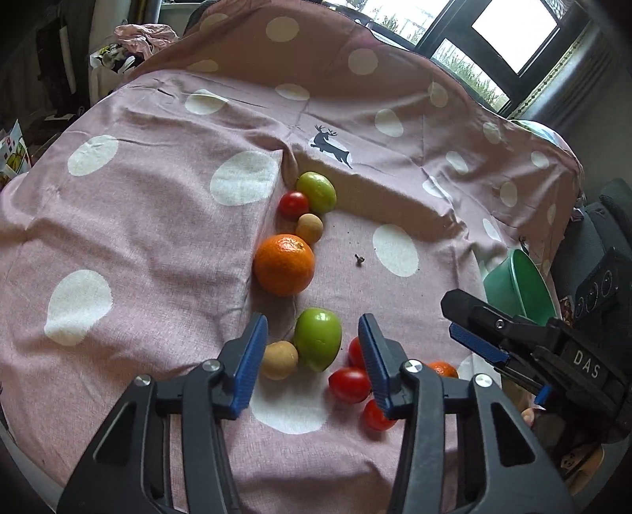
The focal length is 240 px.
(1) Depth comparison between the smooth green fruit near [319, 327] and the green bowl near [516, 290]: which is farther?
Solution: the green bowl
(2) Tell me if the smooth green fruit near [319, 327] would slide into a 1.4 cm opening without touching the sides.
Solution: no
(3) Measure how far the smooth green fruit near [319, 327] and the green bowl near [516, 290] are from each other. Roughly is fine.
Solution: 9 in
